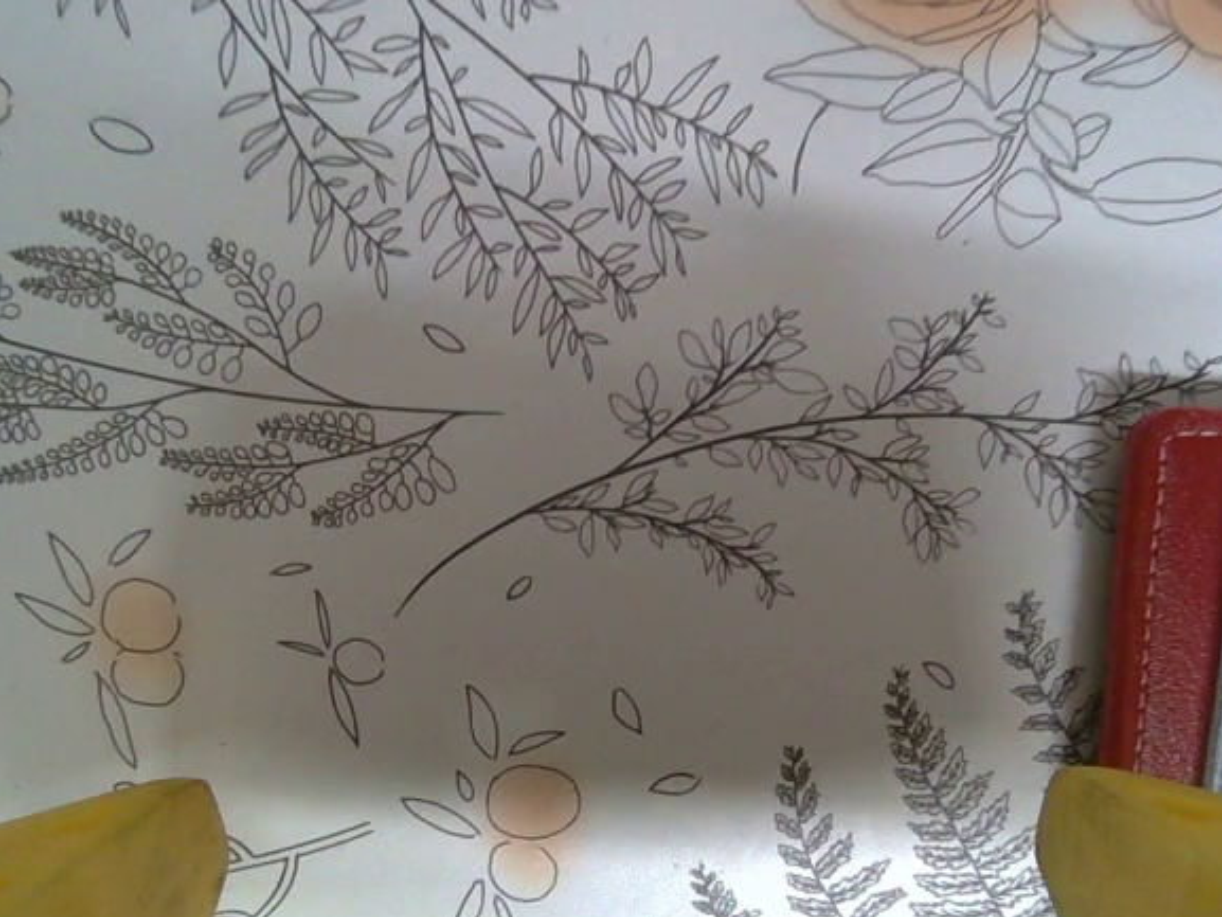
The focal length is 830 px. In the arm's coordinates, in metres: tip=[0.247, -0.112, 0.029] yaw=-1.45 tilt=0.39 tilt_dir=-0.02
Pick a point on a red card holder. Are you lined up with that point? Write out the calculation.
Red card holder: pixel (1184, 454)
Where the gripper would land: (622, 752)
Offset right in the picture ≈ 0.073 m
Offset up in the picture ≈ 0.039 m
Picture right, in the arm's axes = (cos(yaw), sin(yaw)) = (cos(-1.45), sin(-1.45)) = (0.121, -0.993)
Picture up, in the arm's axes = (-sin(yaw), cos(yaw)) = (0.993, 0.121)
Move = offset right * picture right + offset up * picture up = 0.073 * (0.121, -0.993) + 0.039 * (0.993, 0.121) = (0.048, -0.068) m
New position = tip + move = (0.247, -0.112) + (0.048, -0.068) = (0.295, -0.180) m
Distance to move = sqrt(0.048^2 + (-0.068)^2) = 0.083 m
Lined up (within 0.02 m)? 0.083 >= 0.02, so no
